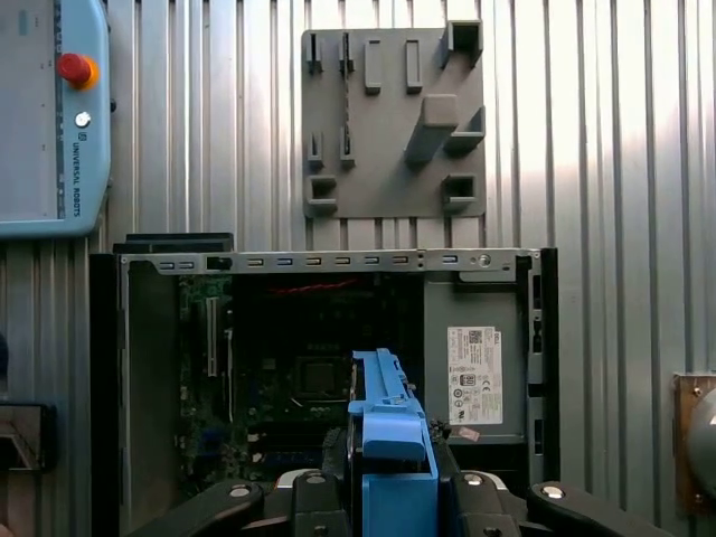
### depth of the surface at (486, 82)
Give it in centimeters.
50.9 centimeters

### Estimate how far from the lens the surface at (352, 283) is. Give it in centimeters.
34.8 centimeters

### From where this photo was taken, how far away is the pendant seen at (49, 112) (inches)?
18.8 inches

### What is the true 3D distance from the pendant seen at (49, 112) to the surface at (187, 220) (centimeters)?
18.4 centimeters

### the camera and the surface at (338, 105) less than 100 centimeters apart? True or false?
true

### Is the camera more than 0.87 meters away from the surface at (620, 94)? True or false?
false

